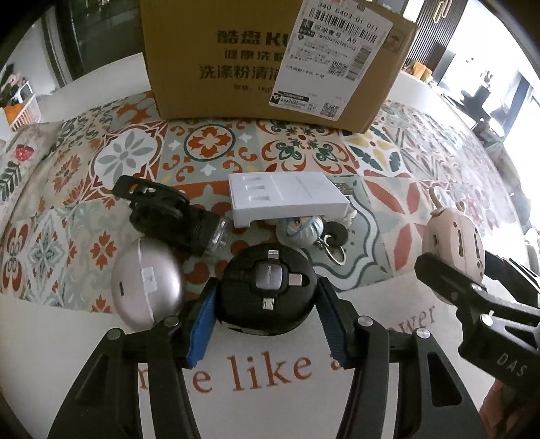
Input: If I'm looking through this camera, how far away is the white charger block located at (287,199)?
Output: 12.5cm
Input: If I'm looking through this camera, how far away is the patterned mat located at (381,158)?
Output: 20.2cm
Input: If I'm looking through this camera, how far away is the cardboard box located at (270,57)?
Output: 12.8cm
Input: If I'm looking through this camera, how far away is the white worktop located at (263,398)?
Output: 10.3cm
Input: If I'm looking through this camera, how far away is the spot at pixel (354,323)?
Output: 7.5cm
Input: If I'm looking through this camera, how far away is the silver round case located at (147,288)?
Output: 9.6cm
